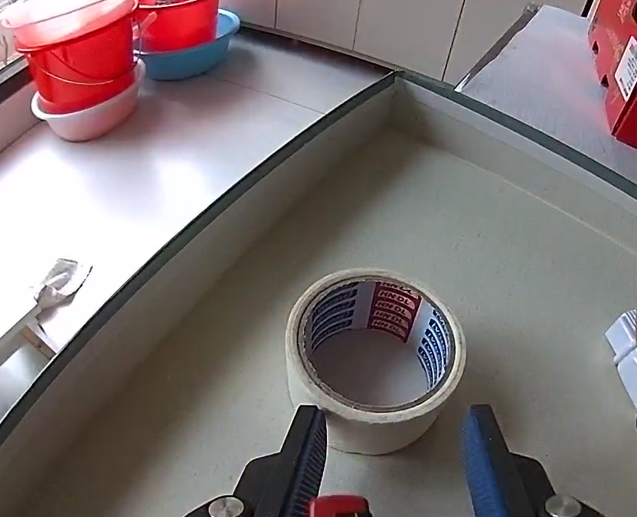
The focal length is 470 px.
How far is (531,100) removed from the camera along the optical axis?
0.30m

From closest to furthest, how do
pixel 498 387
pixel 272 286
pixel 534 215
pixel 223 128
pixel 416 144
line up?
pixel 498 387 < pixel 272 286 < pixel 534 215 < pixel 416 144 < pixel 223 128

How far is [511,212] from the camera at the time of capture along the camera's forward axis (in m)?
0.21

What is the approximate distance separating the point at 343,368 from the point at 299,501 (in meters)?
0.07

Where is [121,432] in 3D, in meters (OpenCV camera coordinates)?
(-0.067, 0.055, 0.138)

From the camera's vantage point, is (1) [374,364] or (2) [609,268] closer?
(1) [374,364]

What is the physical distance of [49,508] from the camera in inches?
4.66

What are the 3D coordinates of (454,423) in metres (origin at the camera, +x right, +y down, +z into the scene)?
(0.044, 0.055, 0.144)

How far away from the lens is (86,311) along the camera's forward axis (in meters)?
0.79

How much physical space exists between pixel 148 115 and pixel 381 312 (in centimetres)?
121.2

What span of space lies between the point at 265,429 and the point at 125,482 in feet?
0.16

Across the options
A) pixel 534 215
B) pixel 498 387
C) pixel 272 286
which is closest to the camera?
pixel 498 387

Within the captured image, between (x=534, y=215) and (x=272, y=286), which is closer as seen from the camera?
(x=272, y=286)

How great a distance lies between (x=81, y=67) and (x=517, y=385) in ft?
3.80

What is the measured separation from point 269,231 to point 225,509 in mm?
132

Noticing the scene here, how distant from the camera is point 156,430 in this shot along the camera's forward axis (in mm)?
139

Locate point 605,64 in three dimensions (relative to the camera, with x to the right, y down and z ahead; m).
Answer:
(0.246, -0.182, 0.338)

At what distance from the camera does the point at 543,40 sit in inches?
15.32

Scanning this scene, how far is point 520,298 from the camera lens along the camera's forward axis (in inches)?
7.12

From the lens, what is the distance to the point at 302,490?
0.09 meters

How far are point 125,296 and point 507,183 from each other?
189 millimetres

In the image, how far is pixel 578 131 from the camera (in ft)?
0.92

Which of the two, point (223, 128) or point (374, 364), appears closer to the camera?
point (374, 364)
